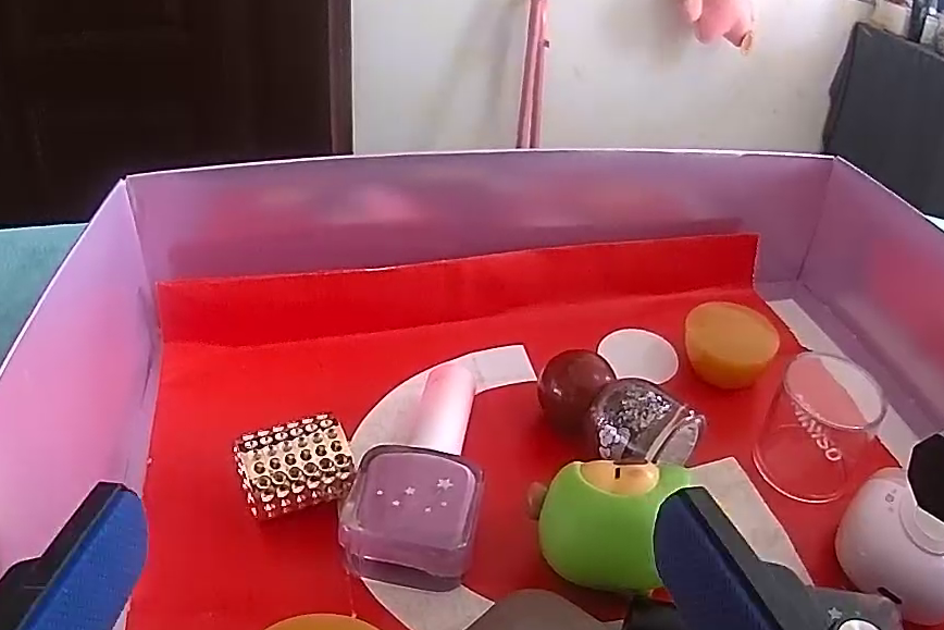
If the picture stays fixed, which way must the frame move to put the studded gold box located at (295, 473) in the centre, left or right? Answer: left
After rotating the image a quarter turn to the right, would the green apple toy sit below or above the purple bottle located at (411, 522)? Answer: below
